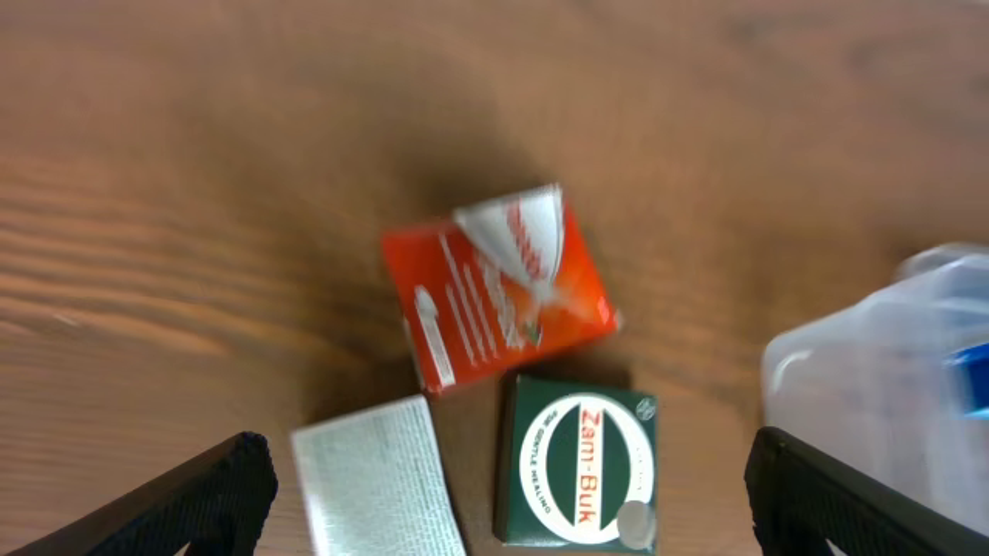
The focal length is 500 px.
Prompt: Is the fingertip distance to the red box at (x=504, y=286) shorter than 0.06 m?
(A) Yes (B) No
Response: (B) No

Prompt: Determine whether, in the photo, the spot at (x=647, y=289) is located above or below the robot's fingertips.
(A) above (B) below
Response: (A) above

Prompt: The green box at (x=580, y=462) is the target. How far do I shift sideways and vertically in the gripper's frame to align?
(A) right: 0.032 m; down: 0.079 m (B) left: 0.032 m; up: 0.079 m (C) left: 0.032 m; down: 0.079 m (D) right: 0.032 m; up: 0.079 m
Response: (A) right: 0.032 m; down: 0.079 m

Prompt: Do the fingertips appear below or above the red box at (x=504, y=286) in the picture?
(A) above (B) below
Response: (B) below

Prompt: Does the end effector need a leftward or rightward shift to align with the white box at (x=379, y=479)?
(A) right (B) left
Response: (B) left

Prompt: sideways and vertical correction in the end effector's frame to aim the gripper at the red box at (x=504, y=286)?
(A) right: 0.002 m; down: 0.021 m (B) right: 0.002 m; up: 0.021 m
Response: (A) right: 0.002 m; down: 0.021 m

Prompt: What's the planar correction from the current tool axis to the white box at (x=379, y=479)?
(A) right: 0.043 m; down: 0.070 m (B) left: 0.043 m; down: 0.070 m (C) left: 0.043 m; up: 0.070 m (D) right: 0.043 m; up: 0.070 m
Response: (B) left: 0.043 m; down: 0.070 m

